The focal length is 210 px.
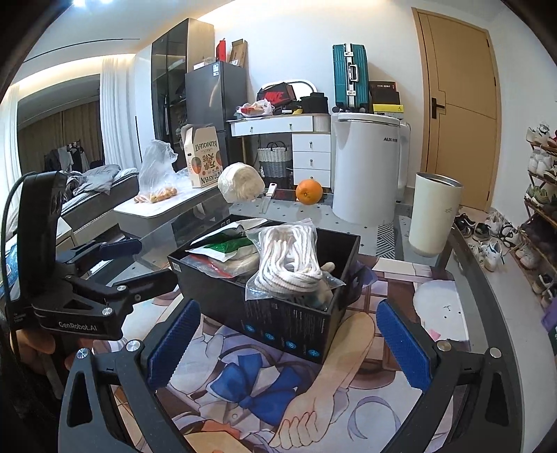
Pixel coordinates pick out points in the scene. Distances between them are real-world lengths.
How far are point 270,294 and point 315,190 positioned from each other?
0.383 m

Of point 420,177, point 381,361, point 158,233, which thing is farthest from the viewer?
point 158,233

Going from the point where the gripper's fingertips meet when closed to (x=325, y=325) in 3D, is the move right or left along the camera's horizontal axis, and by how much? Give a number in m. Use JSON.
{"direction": "right", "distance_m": 0.025}

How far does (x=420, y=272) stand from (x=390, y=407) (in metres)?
0.210

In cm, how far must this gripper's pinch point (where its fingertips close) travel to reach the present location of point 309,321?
3.0

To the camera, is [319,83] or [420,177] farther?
[319,83]

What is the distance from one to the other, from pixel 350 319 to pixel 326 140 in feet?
5.552

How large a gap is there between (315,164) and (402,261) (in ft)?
5.311

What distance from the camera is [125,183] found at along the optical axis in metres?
1.366

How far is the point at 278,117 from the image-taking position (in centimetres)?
164.9

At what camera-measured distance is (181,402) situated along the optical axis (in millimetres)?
131

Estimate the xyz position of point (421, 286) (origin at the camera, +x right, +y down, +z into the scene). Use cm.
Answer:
(18.2, 6.2, 24.9)

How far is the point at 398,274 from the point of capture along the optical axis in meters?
0.277

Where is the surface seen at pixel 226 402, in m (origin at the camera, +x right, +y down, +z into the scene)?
(-0.053, 0.137, 0.138)

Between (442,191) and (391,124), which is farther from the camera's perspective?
(391,124)

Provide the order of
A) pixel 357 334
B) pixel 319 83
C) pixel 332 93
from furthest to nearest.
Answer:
pixel 319 83 > pixel 332 93 > pixel 357 334

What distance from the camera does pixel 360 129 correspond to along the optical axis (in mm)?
337

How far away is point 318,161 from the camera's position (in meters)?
1.739

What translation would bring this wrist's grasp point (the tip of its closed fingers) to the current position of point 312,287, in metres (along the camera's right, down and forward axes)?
(0.017, -0.002, 0.028)

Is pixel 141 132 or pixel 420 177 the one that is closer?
pixel 420 177

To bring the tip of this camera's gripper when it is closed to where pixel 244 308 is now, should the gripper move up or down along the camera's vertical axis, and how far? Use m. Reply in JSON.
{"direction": "down", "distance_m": 0.021}

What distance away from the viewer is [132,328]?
7.76 inches

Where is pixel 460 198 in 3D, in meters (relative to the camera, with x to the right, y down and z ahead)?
(0.264, -0.067, 0.246)

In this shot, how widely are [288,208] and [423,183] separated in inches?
12.49

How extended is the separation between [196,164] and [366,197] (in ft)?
3.082

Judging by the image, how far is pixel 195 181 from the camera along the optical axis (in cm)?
106.3

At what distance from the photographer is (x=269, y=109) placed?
5.687ft
